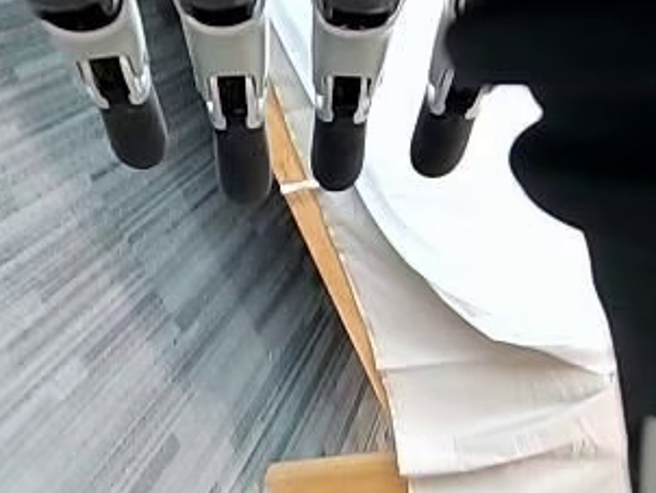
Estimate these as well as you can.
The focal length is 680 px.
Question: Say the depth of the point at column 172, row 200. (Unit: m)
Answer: 0.889 m or so.

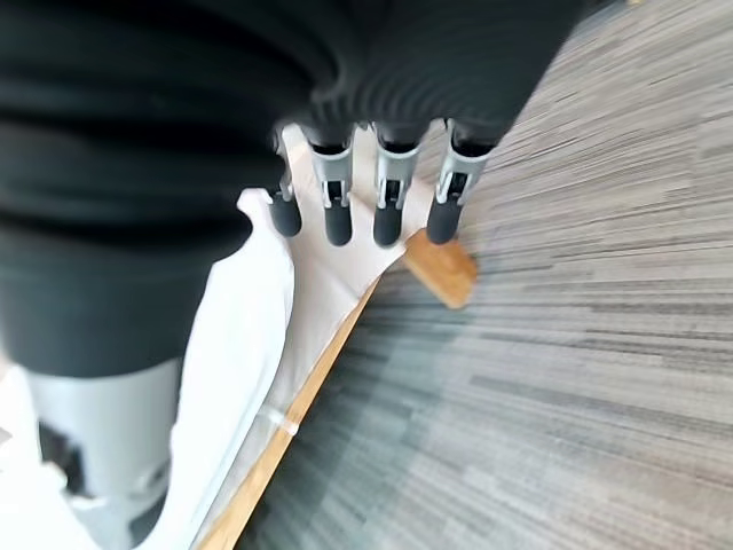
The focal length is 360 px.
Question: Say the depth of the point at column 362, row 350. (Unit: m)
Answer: 0.942 m or so.

